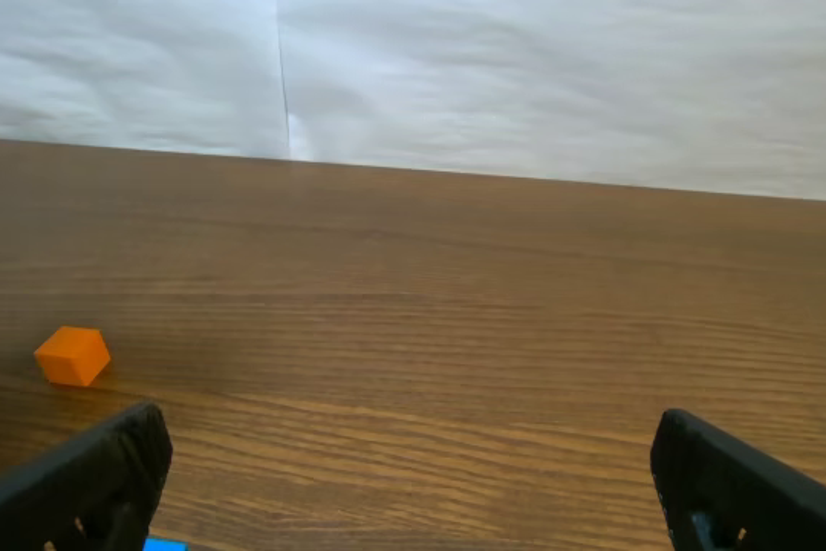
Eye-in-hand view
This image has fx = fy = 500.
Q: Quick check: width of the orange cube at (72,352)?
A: 1.6 inches
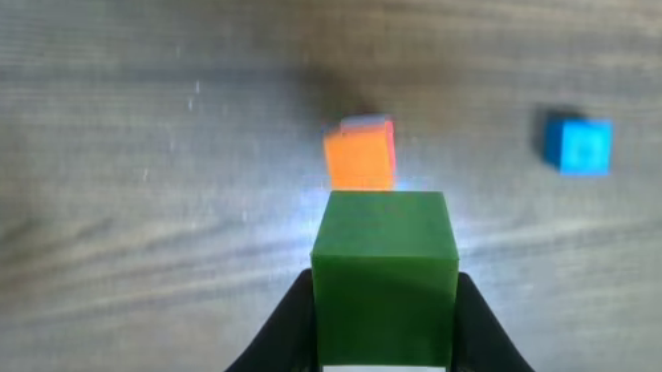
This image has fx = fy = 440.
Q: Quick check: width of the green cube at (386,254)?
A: 1.0 inches
